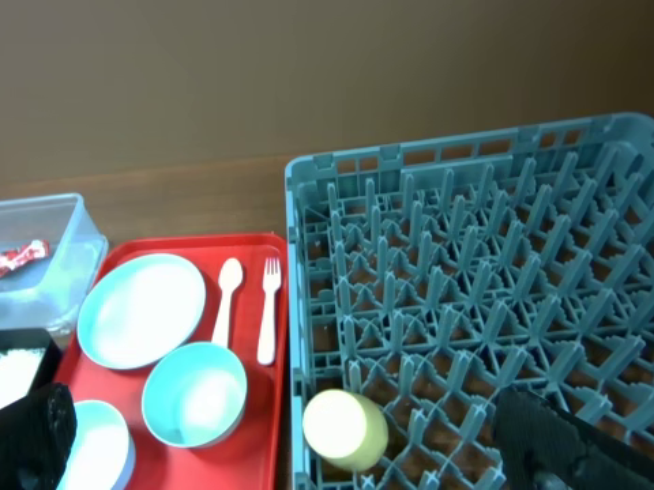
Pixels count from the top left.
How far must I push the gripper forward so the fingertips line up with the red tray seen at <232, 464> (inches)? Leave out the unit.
10.2
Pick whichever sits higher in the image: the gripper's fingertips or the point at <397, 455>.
the gripper's fingertips
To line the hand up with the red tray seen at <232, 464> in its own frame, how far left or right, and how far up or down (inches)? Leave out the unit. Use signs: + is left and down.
[2.3, 13.4]
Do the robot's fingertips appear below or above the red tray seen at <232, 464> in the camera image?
above
